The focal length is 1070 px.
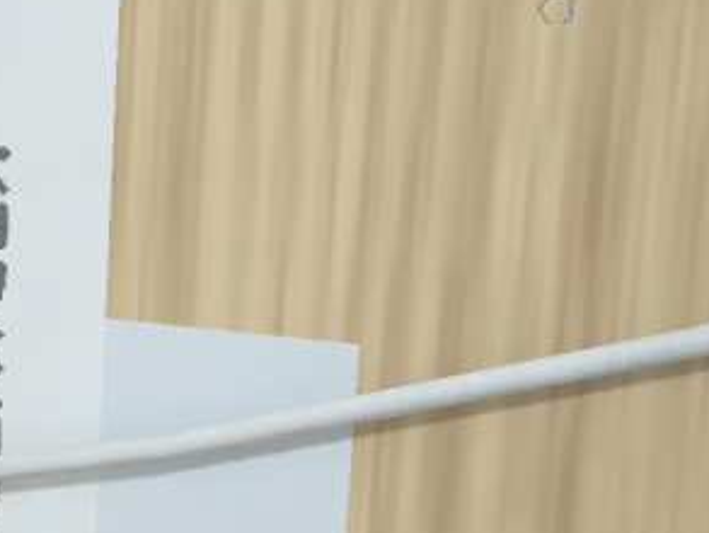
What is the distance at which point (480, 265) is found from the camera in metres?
0.117

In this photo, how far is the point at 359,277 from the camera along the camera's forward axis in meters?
0.120

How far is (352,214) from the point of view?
120 millimetres

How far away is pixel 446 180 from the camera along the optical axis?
0.386ft

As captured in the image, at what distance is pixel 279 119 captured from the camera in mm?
122

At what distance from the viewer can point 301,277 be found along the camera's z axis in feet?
0.400

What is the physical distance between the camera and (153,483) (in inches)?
5.01

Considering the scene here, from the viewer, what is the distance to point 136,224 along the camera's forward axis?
12.6 centimetres

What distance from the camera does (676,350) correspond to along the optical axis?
4.34 inches
